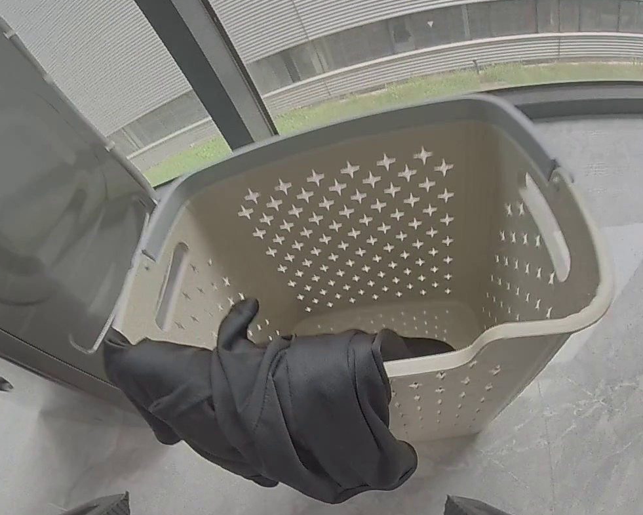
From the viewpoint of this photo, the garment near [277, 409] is 0.20 meters away.
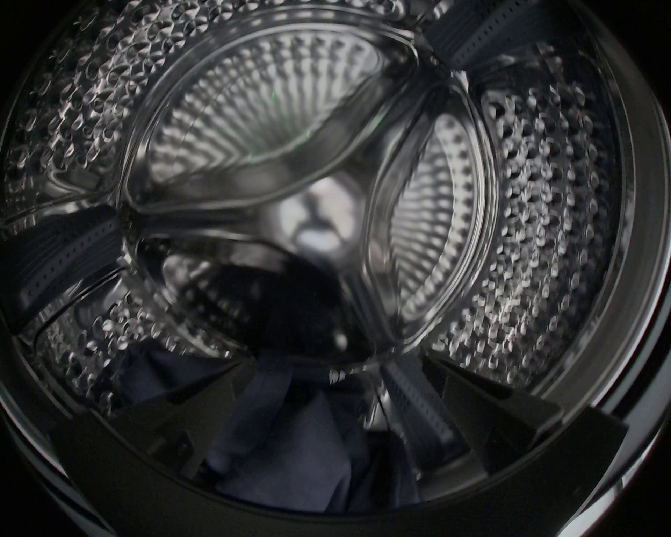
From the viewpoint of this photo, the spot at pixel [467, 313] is 0.22 meters away.
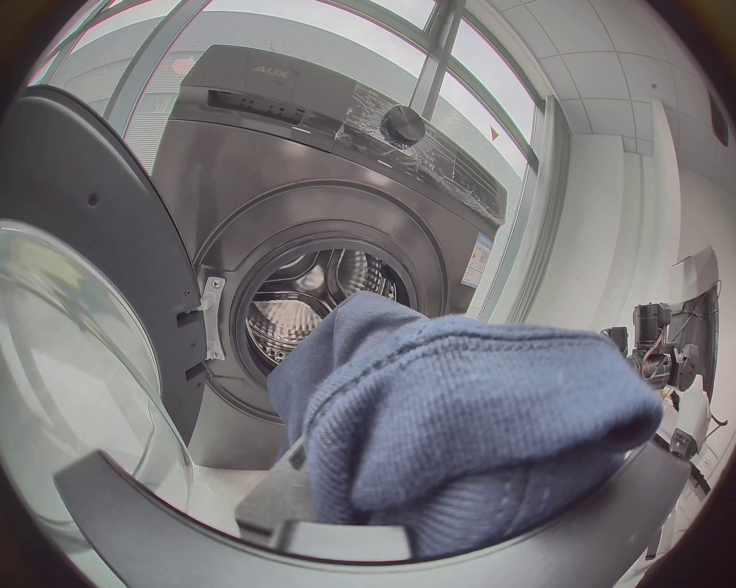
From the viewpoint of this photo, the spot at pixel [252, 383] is 0.29 meters away.
